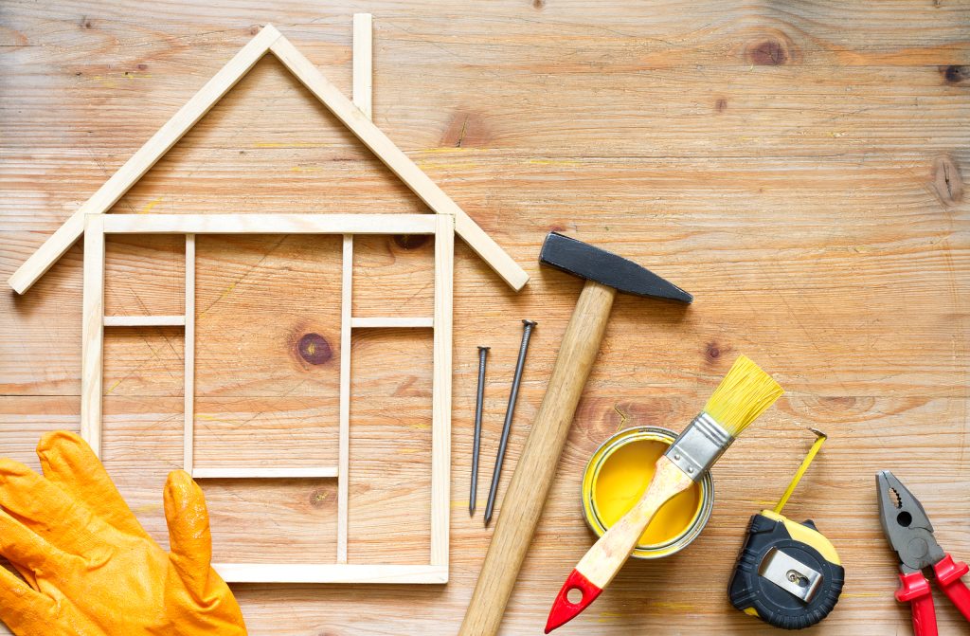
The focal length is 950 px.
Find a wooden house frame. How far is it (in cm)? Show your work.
Position in the image: (285, 225)
Endpoints: (200, 92), (402, 582)
Apparent size = √((402 − 200)² + (582 − 92)²) = 530 px
Physical size ≈ 36.1 cm
Distance from the camera = focal length × physical size / apparent size = 950 × 36.1 / 530 = 64.7 cm
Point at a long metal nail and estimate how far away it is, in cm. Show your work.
Position in the image: (509, 418)
Endpoints: (485, 524), (529, 320)
Apparent size = √((529 − 485)² + (524 − 320)²) = 209 px
Physical size ≈ 14.4 cm
Distance from the camera = focal length × physical size / apparent size = 950 × 14.4 / 209 = 65.5 cm
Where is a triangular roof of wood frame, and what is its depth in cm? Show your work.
Position in the image: (206, 102)
Endpoints: (21, 265), (440, 188)
Apparent size = √((440 − 21)² + (265 − 188)²) = 426 px
Physical size ≈ 29.2 cm
Distance from the camera = focal length × physical size / apparent size = 950 × 29.2 / 426 = 65.1 cm
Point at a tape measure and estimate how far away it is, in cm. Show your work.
Position in the image: (788, 566)
Endpoints: (780, 626), (813, 428)
Apparent size = √((813 − 780)² + (626 − 428)²) = 201 px
Physical size ≈ 13.2 cm
Distance from the camera = focal length × physical size / apparent size = 950 × 13.2 / 201 = 62.4 cm
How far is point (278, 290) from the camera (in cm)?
66.3
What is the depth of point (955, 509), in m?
0.66
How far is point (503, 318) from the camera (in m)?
0.66
